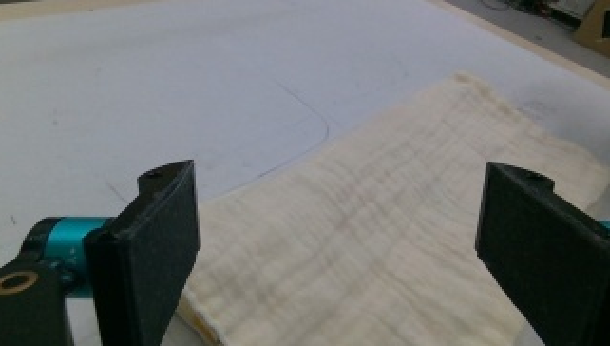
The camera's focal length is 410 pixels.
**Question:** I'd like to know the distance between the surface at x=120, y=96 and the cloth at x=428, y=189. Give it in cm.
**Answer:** 20 centimeters

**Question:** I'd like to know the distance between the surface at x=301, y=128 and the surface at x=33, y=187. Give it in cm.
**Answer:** 15 centimeters

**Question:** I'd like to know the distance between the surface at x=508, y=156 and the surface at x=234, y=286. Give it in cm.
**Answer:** 23 centimeters

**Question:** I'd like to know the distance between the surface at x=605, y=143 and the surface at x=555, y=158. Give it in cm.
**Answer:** 7 centimeters

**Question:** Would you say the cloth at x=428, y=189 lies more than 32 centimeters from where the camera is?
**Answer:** no

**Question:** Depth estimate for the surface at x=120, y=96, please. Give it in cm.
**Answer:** 26 centimeters

